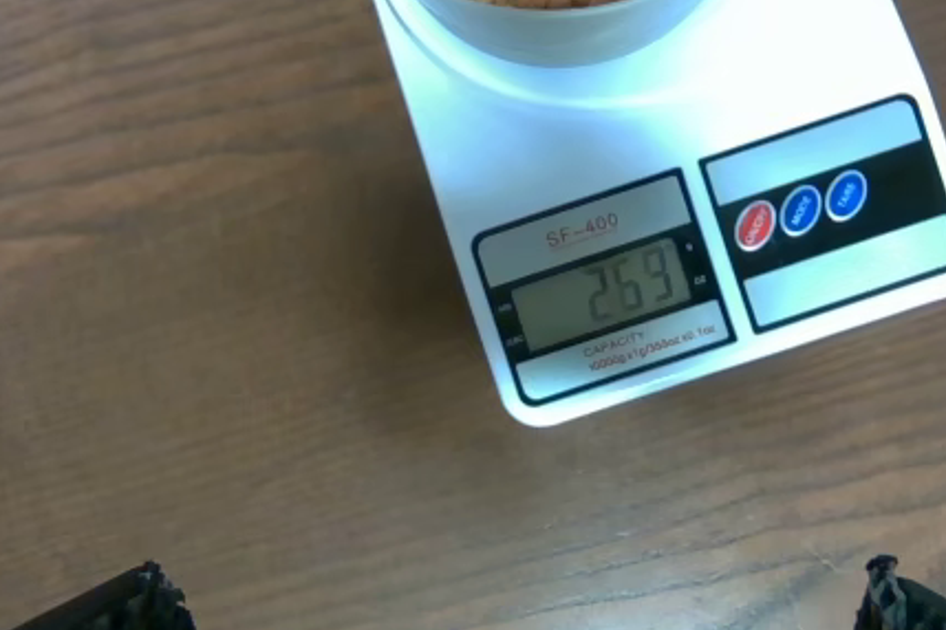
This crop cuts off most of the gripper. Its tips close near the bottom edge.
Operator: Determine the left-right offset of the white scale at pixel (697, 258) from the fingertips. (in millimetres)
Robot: Right by 53 millimetres.
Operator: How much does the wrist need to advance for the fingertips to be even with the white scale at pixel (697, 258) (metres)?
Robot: 0.139 metres.
